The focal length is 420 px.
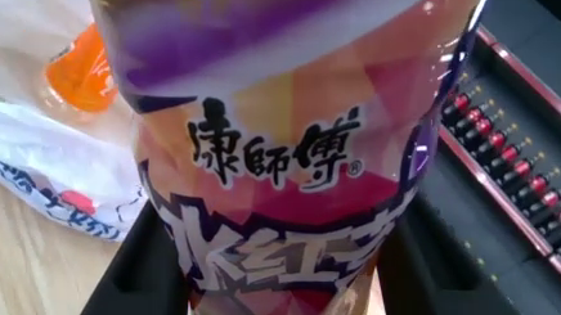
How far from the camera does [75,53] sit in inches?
13.79

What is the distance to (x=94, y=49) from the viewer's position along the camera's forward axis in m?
0.348

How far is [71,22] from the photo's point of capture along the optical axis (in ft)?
1.186

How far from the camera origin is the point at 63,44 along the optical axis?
0.366 meters

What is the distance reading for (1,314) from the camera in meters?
0.186
